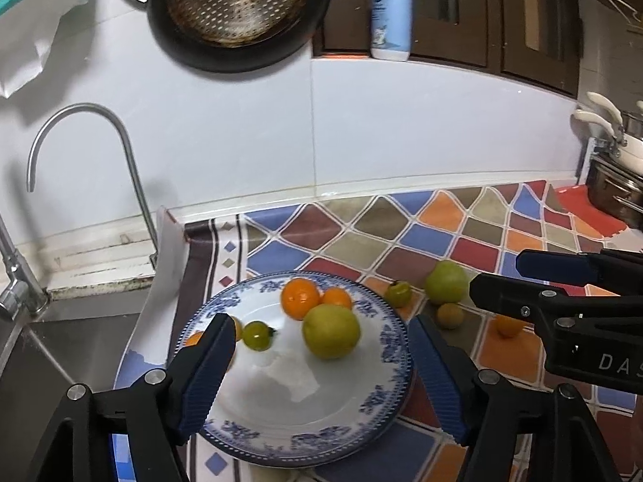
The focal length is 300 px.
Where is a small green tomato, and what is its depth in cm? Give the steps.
Pixel: (257, 336)
Endpoints: (242, 328), (272, 343)
Apparent size = √((272 - 242)² + (343 - 328)²) = 34 px
True size ≈ 3.0 cm
Distance from the camera = focal length · true size / apparent size = 300 · 3.0 / 34 = 26.5 cm
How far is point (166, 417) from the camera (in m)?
0.062
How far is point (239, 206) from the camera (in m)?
0.428
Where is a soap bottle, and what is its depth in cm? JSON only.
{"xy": [390, 9], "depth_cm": 32.4}
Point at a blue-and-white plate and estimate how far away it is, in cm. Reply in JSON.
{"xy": [373, 401], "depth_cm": 20.9}
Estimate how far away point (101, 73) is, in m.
0.269
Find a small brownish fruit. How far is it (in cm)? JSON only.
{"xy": [449, 314], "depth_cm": 27.2}
